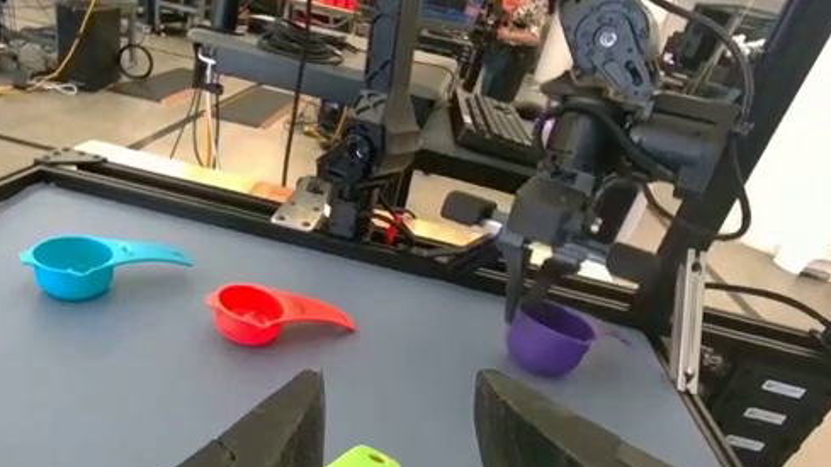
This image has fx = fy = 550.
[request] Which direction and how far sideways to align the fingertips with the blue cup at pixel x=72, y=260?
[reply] Left: 9.9 inches
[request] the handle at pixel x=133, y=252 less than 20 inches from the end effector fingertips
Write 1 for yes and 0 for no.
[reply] 1
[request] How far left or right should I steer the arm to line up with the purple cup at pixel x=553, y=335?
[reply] Right: 6.3 inches
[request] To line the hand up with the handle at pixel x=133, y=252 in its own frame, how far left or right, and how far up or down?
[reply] Left: 8.0 inches, down: 2.8 inches
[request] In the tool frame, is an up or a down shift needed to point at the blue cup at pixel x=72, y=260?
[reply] Down
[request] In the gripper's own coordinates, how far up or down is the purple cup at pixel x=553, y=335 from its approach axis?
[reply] Down: 5.3 inches
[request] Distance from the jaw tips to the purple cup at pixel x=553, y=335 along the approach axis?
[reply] 13.1 inches
